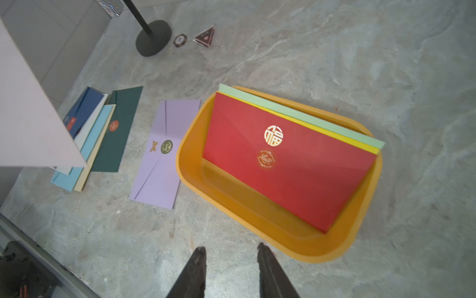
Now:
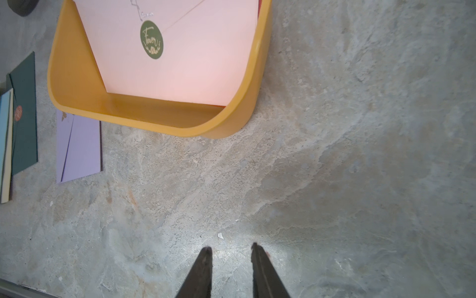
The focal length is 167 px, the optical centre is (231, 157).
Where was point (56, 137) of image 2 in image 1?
[140, 162]
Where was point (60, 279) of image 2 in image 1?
[105, 280]
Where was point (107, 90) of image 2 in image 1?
[203, 155]
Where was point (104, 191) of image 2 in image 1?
[169, 226]
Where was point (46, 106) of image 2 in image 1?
[139, 133]
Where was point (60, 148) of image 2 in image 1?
[141, 172]
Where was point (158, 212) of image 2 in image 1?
[211, 266]
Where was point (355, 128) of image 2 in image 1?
[383, 279]
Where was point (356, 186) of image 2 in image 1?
out of view
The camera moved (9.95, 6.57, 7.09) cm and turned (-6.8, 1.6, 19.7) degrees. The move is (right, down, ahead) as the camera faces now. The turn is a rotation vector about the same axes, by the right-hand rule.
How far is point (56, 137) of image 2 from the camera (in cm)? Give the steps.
Match in image 1: (140, 162)
Lens distortion: small
Without the rotation = (140, 162) rotated by (6.8, -1.6, -19.7) degrees = (138, 174)
Shift in x = 138 - 56 = 82 px
Pixels from centre = 138 - 231 = -93 px
Depth = (focal length · move right - pixels from centre · move ahead) / shift = (167 · 9.95 - (-93) · 7.09) / 82 = (1661.65 - (-659.37)) / 82 = 2321.02 / 82 = 28.3 cm
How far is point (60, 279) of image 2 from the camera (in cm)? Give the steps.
Match in image 1: (105, 280)
Lens distortion: small, but non-square pixels can throw off triangulation
Depth ≈ 25.2 cm
